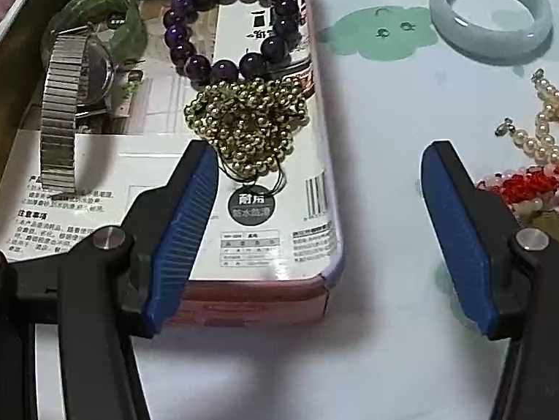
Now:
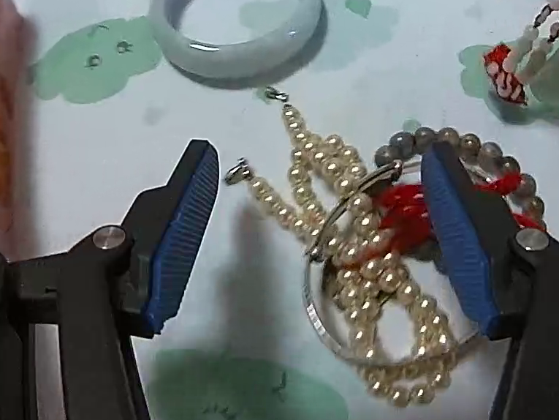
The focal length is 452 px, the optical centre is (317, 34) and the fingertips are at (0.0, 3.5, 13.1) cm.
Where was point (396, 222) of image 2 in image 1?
out of view
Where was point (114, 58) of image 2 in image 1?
[400, 33]
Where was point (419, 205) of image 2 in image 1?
out of view
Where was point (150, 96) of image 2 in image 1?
[434, 62]
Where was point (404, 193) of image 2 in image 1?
out of view
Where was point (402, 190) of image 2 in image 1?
out of view
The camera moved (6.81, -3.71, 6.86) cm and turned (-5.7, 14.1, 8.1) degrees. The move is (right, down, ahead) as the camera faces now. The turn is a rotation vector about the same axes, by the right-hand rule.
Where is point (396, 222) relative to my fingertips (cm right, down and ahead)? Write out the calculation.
In image 1: out of view, so can't triangulate
Depth by eye ≈ 12.2 cm
Right of the camera ≈ 2.3 cm
Down from the camera ≈ 5.5 cm
From the fingertips = (right, down, depth) − fingertips = (2.3, 5.5, 12.2) − (0.0, 3.5, 13.1) = (2.3, 2.0, -0.9) cm
Is that point where the fingertips would close? maybe
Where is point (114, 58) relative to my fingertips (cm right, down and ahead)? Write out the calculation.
In image 1: (400, 33)
Lens distortion: too large to triangulate
Depth by eye ≈ 17.6 cm
Right of the camera ≈ -8.6 cm
Down from the camera ≈ 1.0 cm
From the fingertips = (right, down, depth) − fingertips = (-8.6, 1.0, 17.6) − (0.0, 3.5, 13.1) = (-8.6, -2.5, 4.5) cm
Is that point where the fingertips would close? no
